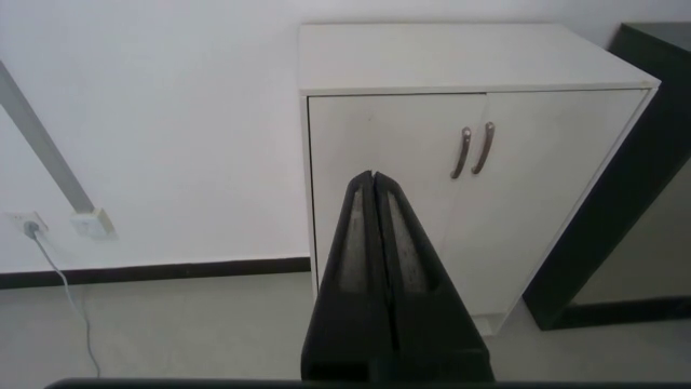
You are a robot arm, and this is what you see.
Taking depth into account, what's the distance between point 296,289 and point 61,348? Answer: 62.7cm.
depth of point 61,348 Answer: 92.6cm.
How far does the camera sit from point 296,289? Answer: 105.4cm.
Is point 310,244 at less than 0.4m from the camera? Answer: No.
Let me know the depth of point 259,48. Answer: 64.8cm.
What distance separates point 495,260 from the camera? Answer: 72.3cm.
